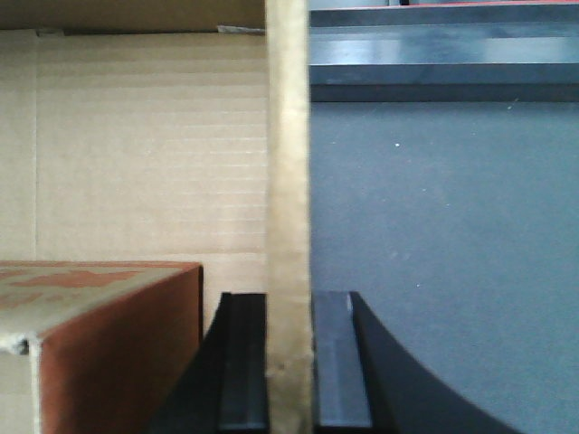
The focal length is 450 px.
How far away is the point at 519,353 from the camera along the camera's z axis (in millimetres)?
481

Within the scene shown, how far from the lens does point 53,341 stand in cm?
11.3

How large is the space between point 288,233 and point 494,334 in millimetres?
494

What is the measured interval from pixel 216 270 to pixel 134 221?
0.187 feet

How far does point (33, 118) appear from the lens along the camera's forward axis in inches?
10.70

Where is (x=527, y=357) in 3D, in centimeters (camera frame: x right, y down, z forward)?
(25.3, 16.4, 47.9)

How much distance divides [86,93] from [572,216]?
0.58 m

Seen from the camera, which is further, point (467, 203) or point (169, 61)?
point (467, 203)

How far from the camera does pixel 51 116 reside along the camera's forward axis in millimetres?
271

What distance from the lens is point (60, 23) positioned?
0.853 ft

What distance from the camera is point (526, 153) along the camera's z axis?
64.8cm

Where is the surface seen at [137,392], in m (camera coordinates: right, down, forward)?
(-0.054, 0.068, 0.162)

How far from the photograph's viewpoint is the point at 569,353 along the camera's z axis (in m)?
0.48

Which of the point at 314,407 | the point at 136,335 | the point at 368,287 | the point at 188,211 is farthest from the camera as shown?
the point at 368,287

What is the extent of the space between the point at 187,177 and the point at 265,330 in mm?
184

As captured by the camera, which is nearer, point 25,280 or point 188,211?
point 25,280

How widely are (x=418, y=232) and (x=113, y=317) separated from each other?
491mm

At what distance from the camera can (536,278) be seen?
0.53 meters

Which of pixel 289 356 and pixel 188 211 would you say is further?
pixel 188 211

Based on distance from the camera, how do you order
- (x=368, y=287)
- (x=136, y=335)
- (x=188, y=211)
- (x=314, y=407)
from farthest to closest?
1. (x=368, y=287)
2. (x=188, y=211)
3. (x=136, y=335)
4. (x=314, y=407)

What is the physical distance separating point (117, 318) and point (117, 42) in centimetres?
19.1

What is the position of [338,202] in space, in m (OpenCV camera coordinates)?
(0.062, -0.001, 0.555)

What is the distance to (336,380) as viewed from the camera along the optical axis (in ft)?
0.27
